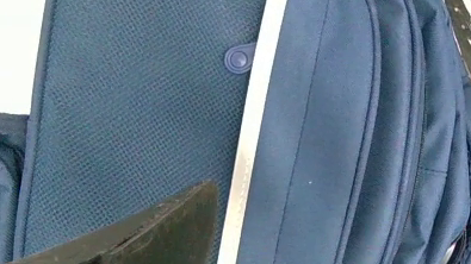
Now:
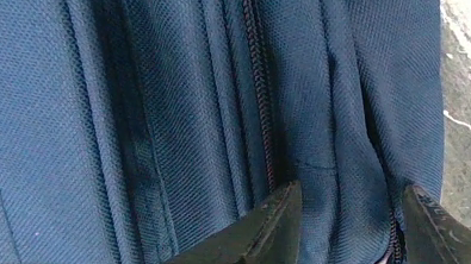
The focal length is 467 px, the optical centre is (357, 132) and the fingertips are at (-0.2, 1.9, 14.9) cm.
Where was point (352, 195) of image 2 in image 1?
[452, 187]
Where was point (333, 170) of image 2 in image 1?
[445, 173]
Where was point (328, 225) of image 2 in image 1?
[435, 209]
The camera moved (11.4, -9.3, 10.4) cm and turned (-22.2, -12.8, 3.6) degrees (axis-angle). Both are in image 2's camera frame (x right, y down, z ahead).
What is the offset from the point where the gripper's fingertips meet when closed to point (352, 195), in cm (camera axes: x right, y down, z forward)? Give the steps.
Match in image 1: (452, 187)
Lens distortion: small
Corrected for the turn = (452, 187) rotated by (22.2, 12.8, -3.6) degrees = (572, -12)
Parallax in x = 572 − 352 = 220 px
Pixels from centre = 572 − 357 = 215 px
Depth = (focal length × move right − pixels from centre × move ahead) / parallax = (467 × 11.4 − 215 × 10.4) / 220 = (5323.8 − 2236) / 220 = 3087.8 / 220 = 14.0 cm
Right of the camera = (x − centre x) × depth / focal length = (352 − 357) × 14.0 / 467 = -0.1 cm
Down from the camera = (y − centre y) × depth / focal length = (195 − 132) × 14.0 / 467 = 1.9 cm
From the fingertips = (right, down, depth) − fingertips = (-0.1, 1.9, 14.0) − (-0.2, 1.9, 14.9) = (0.1, 0.0, -0.9) cm
Between the fingers? yes
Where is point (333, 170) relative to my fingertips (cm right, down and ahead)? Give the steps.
Match in image 1: (445, 173)
Lens distortion: small
Corrected for the turn = (445, 173) rotated by (22.2, 12.8, -3.6) degrees = (565, -27)
Parallax in x = 565 − 333 = 232 px
Pixels from centre = 565 − 357 = 208 px
Depth = (focal length × move right − pixels from centre × move ahead) / parallax = (467 × 11.4 − 208 × 10.4) / 232 = (5323.8 − 2163.2) / 232 = 3160.6 / 232 = 13.6 cm
Right of the camera = (x − centre x) × depth / focal length = (333 − 357) × 13.6 / 467 = -0.7 cm
Down from the camera = (y − centre y) × depth / focal length = (170 − 132) × 13.6 / 467 = 1.1 cm
From the fingertips = (right, down, depth) − fingertips = (-0.7, 1.1, 13.6) − (-0.2, 1.9, 14.9) = (-0.5, -0.8, -1.3) cm
Between the fingers? maybe
